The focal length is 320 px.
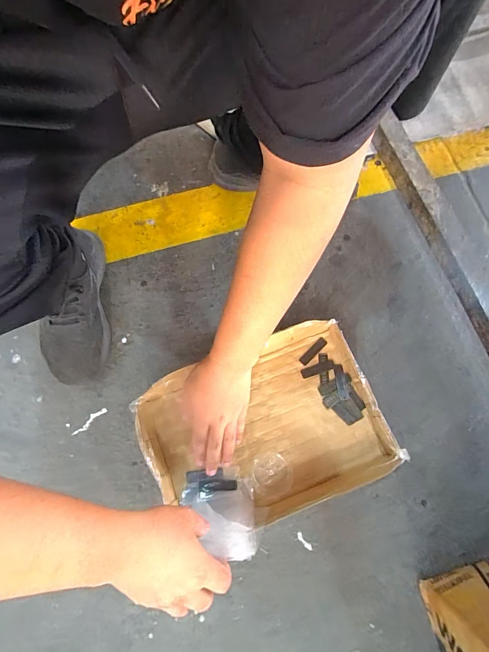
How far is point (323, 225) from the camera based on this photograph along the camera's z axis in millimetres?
312

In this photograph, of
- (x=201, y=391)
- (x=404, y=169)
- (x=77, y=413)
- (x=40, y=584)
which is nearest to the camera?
(x=40, y=584)

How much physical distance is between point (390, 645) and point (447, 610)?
112mm

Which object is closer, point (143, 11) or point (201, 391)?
point (143, 11)

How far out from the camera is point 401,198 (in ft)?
2.165

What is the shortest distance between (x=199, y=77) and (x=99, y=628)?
727 millimetres

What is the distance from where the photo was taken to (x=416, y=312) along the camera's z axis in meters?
0.602

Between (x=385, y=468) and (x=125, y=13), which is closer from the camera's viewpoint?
(x=125, y=13)

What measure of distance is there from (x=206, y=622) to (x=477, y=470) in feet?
1.549

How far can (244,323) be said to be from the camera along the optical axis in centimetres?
38.5

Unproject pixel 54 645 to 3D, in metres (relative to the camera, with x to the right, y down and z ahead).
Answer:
(-0.275, 0.463, 0.469)

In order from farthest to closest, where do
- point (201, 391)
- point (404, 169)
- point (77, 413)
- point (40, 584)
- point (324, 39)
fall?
point (404, 169)
point (77, 413)
point (201, 391)
point (40, 584)
point (324, 39)

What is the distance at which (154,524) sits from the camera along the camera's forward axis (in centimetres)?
32.9

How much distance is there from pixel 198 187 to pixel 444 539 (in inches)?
29.68

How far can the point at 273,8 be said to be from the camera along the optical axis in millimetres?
189

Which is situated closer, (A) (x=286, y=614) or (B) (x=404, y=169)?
(A) (x=286, y=614)

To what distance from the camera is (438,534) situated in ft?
1.613

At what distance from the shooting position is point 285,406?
550 millimetres

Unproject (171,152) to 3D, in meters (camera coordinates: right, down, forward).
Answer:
(-0.156, -0.372, 0.697)

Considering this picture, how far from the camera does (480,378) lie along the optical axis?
1.864 feet

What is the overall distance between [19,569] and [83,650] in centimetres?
37.6

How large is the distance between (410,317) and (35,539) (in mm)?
609

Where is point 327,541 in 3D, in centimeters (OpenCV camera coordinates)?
(12.8, 33.0, 49.7)
